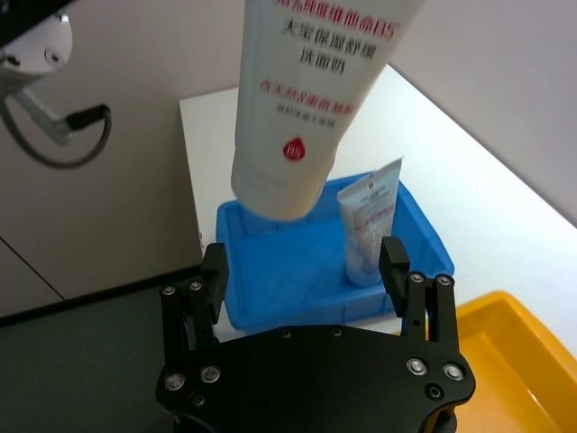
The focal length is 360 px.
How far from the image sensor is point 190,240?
119.1 cm

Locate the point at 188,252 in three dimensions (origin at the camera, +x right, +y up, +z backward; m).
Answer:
(-0.352, -0.128, -1.235)

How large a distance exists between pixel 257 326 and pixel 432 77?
0.60m

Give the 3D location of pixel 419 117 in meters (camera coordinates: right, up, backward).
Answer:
(0.250, 0.188, -0.680)

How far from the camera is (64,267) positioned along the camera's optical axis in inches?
45.11

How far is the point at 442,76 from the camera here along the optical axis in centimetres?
66.7

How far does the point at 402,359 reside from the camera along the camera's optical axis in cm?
11.1

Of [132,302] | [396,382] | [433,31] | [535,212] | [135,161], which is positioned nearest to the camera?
[396,382]

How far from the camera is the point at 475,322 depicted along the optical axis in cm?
36.1

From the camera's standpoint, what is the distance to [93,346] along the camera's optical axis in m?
1.20

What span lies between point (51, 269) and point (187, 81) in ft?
2.61

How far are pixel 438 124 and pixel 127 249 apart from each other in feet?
3.24

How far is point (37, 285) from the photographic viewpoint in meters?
1.17

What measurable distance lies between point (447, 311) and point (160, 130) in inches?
34.00

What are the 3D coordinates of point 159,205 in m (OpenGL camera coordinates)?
(-0.387, 0.030, -1.048)

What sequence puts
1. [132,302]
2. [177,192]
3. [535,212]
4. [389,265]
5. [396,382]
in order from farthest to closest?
[132,302]
[177,192]
[535,212]
[389,265]
[396,382]

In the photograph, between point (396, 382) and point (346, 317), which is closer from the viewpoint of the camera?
point (396, 382)

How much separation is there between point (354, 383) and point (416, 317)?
48 mm

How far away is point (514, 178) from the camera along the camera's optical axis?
53.3 cm

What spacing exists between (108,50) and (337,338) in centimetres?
80.9

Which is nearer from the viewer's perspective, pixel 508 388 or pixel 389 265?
pixel 389 265

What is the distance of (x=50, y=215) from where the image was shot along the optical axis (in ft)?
3.21
